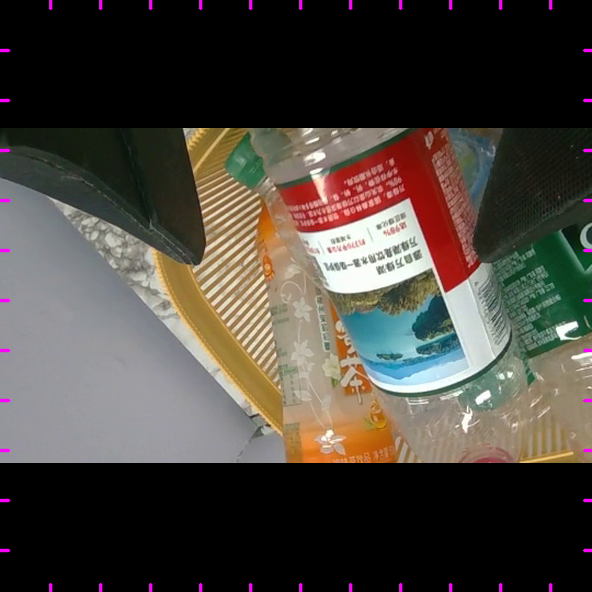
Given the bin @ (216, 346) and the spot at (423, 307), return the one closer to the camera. The spot at (423, 307)
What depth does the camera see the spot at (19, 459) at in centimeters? 62.2 centimetres
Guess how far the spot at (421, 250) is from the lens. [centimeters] 15.3 centimetres
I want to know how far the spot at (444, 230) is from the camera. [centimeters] 15.3 centimetres
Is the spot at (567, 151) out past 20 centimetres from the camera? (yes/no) No
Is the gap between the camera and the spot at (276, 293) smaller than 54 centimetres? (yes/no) Yes
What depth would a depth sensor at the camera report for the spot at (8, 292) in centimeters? 69.7 centimetres
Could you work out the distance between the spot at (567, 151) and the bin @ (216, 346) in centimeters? 23.1 centimetres
